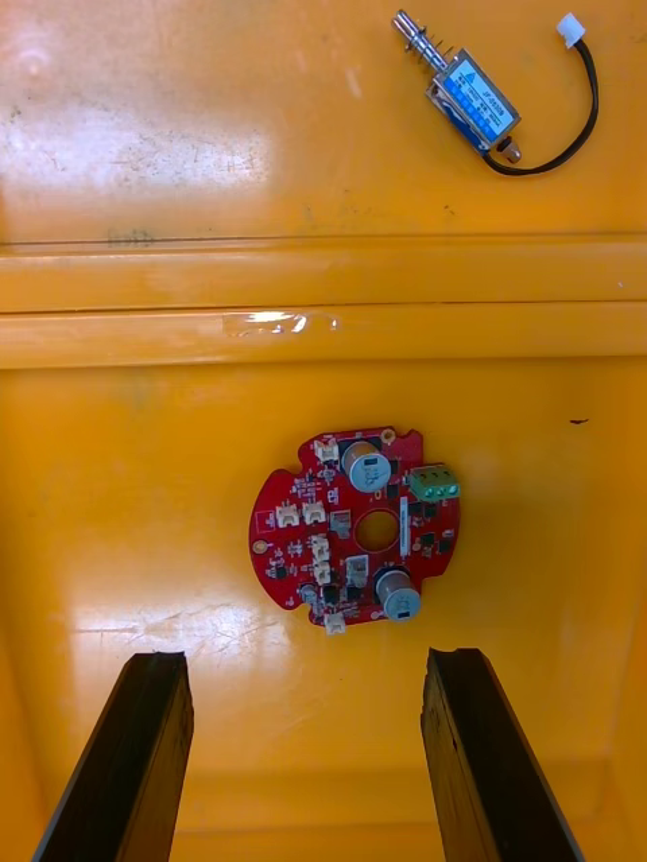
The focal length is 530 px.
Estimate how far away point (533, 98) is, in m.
0.19
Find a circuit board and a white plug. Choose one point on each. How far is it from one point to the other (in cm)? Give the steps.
Circuit board: at (316, 536), depth ≈ 21.9 cm
White plug: at (572, 31), depth ≈ 17.7 cm
Gap across the image ≈ 19.9 cm
Depth gap = 21.9 − 17.7 = 4.2 cm
Distance = √(gap across the image² + depth gap²) = √(19.9² + 4.2²) = 20.3 cm
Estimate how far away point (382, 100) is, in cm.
18.6
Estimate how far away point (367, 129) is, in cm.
18.9
